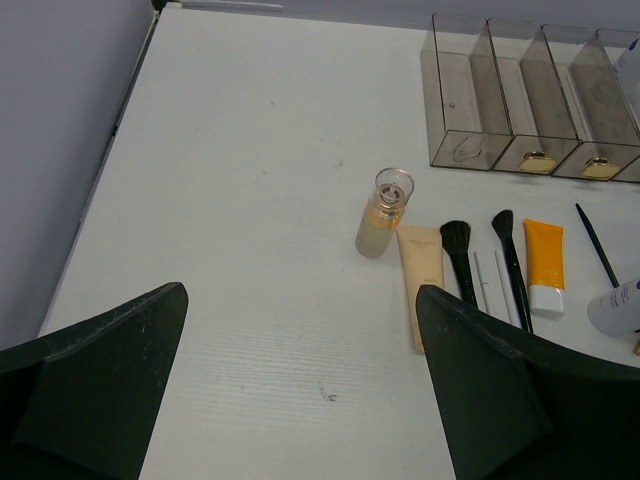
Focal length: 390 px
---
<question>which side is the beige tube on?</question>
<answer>Right</answer>
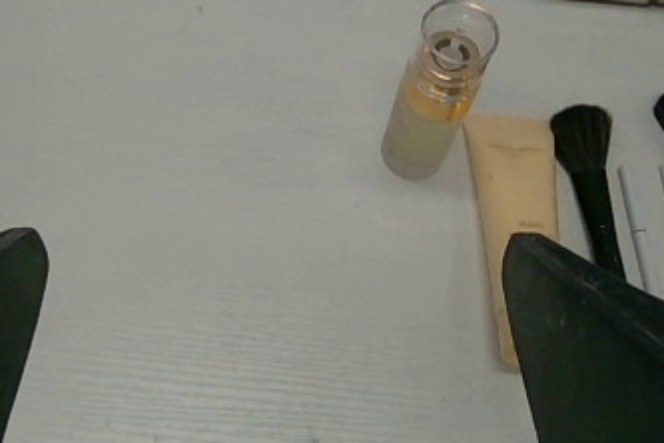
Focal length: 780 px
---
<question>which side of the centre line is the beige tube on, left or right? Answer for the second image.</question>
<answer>Right</answer>
